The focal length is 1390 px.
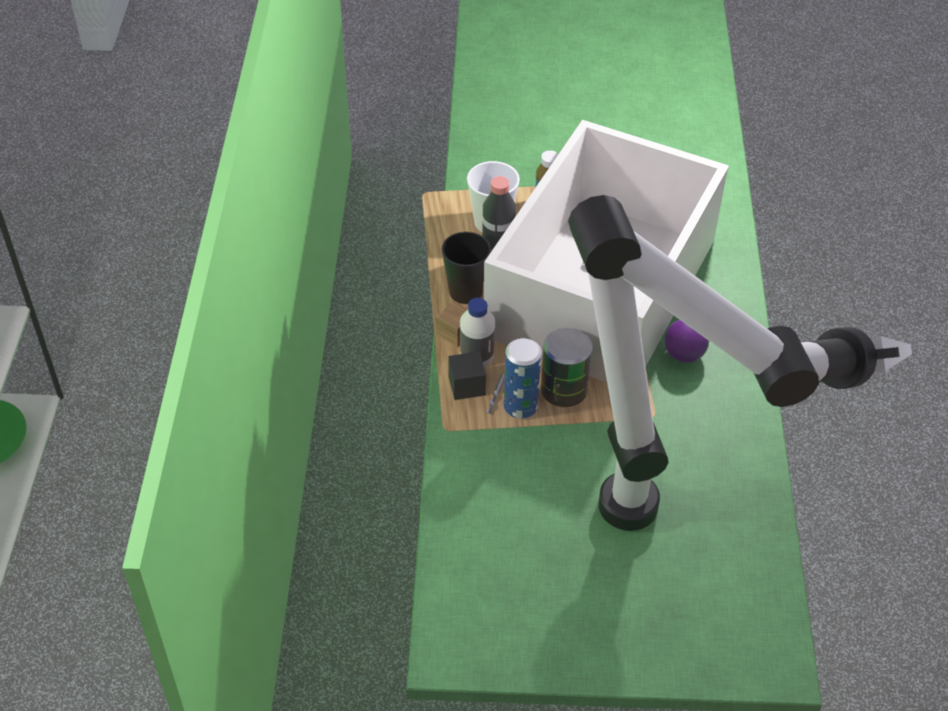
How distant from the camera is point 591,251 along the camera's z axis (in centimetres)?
155.1

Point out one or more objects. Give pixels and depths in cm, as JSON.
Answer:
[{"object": "cube", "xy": [467, 375], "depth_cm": 212.6}]

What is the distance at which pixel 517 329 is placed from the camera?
2195 millimetres

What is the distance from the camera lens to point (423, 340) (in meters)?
3.267

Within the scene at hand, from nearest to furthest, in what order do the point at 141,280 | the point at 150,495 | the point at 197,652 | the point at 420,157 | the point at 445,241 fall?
1. the point at 150,495
2. the point at 197,652
3. the point at 445,241
4. the point at 141,280
5. the point at 420,157

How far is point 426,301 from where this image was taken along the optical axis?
335.2cm

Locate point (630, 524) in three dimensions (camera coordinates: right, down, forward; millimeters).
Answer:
(224, 243, 1986)

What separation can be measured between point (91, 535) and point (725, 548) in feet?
4.862

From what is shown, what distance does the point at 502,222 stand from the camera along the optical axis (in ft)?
7.435

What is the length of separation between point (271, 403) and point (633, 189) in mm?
755

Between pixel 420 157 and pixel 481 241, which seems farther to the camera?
pixel 420 157

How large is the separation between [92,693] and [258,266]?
3.073 feet

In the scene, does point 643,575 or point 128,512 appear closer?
point 643,575

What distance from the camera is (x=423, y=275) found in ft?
11.187

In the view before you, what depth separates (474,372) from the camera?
213.1cm

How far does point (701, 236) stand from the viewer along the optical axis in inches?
89.13

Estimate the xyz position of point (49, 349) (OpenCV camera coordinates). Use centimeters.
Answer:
(-99.2, -1.4, 323.9)

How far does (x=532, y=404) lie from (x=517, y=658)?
1.364 feet
